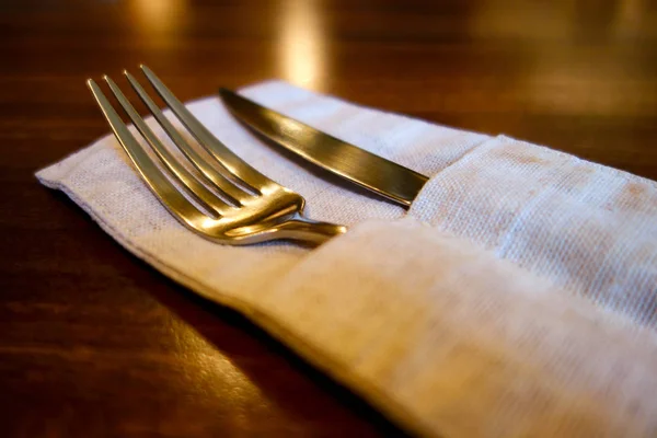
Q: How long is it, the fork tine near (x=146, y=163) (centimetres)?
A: roughly 5.1 centimeters
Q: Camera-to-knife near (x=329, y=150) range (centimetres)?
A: roughly 22.6 centimeters
